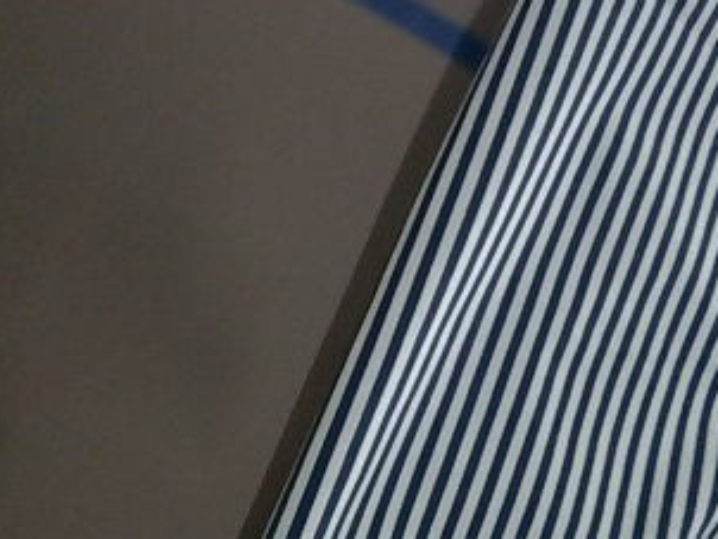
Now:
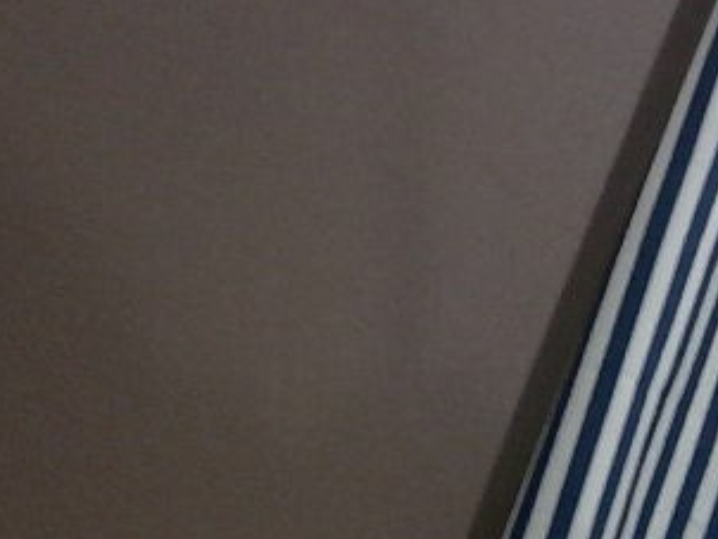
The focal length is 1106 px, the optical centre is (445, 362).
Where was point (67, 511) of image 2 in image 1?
out of view
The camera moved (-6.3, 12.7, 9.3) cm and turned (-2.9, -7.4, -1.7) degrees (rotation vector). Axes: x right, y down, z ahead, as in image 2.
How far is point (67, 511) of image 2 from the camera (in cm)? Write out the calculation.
Same point in image 1: out of view, so can't triangulate
Depth ≈ 15.9 cm
